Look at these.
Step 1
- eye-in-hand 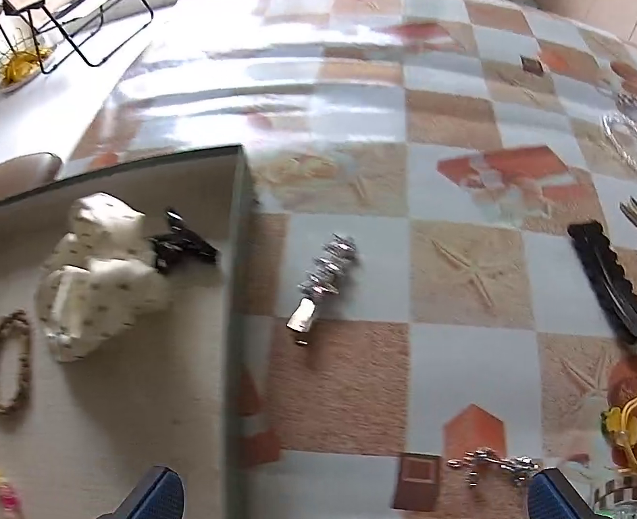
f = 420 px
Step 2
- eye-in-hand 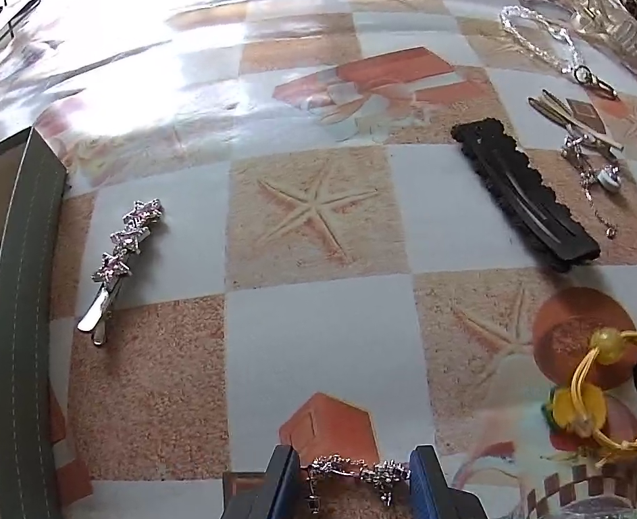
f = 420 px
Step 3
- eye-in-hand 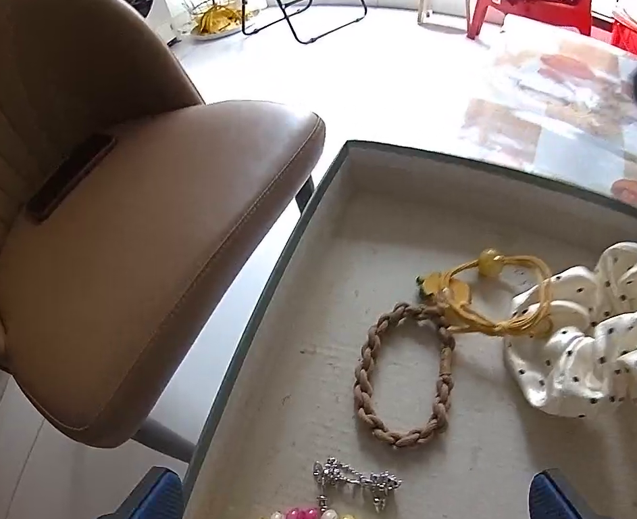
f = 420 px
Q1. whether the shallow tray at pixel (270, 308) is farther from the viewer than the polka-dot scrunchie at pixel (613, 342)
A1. yes

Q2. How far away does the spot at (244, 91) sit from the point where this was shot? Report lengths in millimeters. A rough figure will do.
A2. Around 1485 mm.

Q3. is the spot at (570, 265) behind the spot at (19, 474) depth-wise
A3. no

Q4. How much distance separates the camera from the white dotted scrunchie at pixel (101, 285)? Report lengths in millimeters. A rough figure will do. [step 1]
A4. About 154 mm from the camera.

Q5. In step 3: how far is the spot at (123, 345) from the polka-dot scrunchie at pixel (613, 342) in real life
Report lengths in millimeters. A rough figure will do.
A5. Roughly 377 mm in a straight line.

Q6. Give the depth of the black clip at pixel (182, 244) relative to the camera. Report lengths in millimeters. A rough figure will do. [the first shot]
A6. Roughly 210 mm.

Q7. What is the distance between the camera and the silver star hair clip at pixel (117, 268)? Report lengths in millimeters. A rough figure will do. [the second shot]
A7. 148 mm, roughly.

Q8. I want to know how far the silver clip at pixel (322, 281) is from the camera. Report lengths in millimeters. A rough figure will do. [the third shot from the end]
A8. The camera is 205 mm from the silver clip at pixel (322, 281).

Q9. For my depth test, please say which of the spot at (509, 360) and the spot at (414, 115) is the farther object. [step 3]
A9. It would be the spot at (414, 115).

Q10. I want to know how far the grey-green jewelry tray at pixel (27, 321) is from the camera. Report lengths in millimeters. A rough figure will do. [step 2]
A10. Somewhere near 133 mm.

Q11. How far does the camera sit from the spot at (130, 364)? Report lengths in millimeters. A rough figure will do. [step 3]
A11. 348 mm.

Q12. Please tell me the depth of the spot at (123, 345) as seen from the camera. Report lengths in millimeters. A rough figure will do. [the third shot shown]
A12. I'd say 356 mm.

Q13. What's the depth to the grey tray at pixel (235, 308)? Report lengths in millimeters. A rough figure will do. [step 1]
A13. It's about 185 mm away.

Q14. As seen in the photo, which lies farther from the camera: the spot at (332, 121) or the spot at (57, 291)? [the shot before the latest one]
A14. The spot at (332, 121) is farther.

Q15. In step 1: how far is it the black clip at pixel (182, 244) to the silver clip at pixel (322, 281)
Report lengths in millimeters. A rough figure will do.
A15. ~76 mm

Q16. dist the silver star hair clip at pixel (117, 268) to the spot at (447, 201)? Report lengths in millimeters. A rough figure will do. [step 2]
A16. Straight line: 131 mm.

